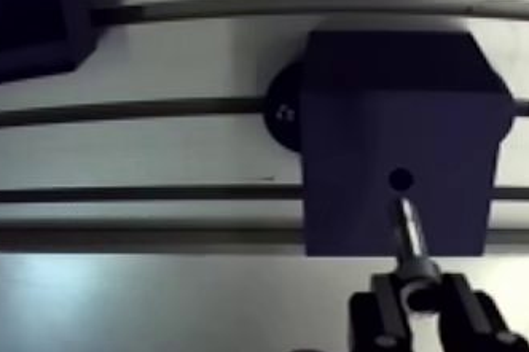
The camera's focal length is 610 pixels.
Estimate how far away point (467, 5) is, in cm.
25.9
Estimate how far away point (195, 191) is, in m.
0.33
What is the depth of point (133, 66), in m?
0.28
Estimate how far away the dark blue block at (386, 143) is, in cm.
22.7
